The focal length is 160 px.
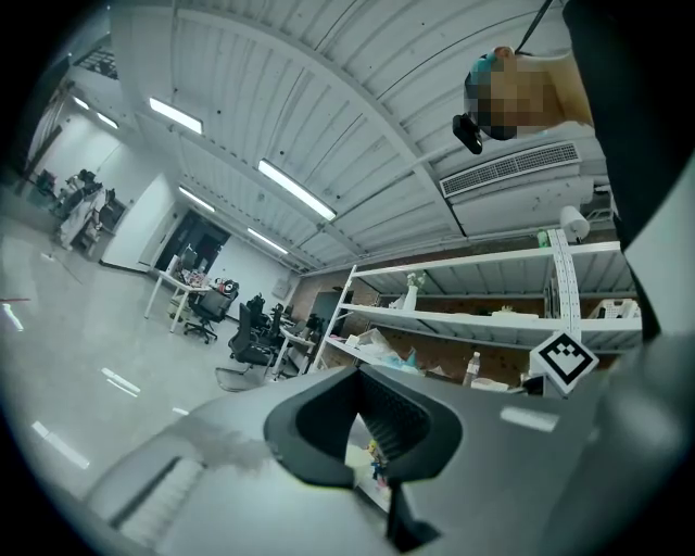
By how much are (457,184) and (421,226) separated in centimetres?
96.8

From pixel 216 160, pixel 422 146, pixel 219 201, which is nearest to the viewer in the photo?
pixel 422 146

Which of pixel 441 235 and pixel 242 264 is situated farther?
pixel 242 264

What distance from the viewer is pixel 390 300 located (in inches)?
84.42

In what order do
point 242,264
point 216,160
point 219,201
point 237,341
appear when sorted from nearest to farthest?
1. point 237,341
2. point 216,160
3. point 219,201
4. point 242,264

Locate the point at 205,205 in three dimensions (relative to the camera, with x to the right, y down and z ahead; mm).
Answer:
(-3298, -1722, 2802)

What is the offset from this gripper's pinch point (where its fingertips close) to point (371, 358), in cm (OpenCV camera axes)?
(14.5, 52.6, 104.7)

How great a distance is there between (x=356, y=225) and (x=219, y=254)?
4116 millimetres

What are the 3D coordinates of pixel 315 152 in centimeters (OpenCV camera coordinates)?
(-42.3, -152.1, 161.9)

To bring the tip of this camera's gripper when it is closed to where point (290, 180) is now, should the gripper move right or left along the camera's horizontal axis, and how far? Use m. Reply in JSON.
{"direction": "left", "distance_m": 0.716}

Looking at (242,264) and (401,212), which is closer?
(401,212)

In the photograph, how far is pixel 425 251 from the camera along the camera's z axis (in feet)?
6.818

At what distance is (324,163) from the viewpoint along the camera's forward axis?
173.2 centimetres

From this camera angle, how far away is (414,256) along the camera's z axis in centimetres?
230.6

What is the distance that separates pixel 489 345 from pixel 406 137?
6.212 feet

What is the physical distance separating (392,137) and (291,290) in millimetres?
4876

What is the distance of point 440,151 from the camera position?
1.012 m

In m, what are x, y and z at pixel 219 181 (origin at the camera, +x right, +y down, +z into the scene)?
(-2.713, -2.063, 2.542)

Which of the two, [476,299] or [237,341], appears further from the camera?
[237,341]

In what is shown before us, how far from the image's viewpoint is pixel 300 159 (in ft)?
5.754

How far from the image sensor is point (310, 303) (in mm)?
3988

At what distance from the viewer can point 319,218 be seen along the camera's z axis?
8.844ft

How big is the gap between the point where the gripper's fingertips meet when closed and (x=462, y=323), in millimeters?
955

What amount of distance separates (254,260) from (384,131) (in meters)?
4.721

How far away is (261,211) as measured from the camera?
3211mm

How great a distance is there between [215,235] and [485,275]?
6049 mm

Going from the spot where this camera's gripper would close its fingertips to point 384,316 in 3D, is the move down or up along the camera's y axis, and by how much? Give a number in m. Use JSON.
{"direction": "down", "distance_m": 0.278}
